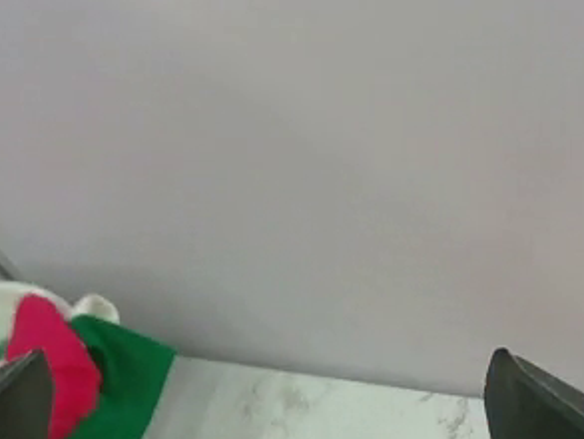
How far off is the surface at <184, 270> from whoever took this picture? About 70.6cm from the camera.
Find the depth of the surface at <505, 404>. The depth is 13.8cm.
Give me the depth of the surface at <427, 64>. Its depth is about 42.2cm.
How far off is the surface at <407, 326> from whoever took this picture? It's about 61.4cm away.
For the surface at <246, 98> and the surface at <421, 398>, whose distance to the camera is larger? That would be the surface at <421, 398>.
At what distance from the camera does the surface at <44, 250> appear? Around 80.5cm.
